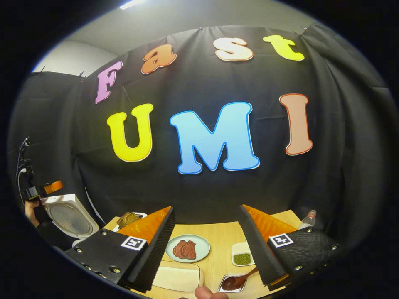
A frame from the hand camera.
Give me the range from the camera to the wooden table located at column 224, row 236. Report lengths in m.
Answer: Roughly 0.494 m.
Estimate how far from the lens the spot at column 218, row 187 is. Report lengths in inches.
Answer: Roughly 22.4 in.
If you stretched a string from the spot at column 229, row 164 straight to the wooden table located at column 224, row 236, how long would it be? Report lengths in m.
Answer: Roughly 0.400 m.
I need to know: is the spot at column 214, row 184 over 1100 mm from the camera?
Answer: No.
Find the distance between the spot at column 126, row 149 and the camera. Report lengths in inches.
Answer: Roughly 24.1 in.
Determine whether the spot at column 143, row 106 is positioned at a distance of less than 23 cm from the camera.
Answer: No.
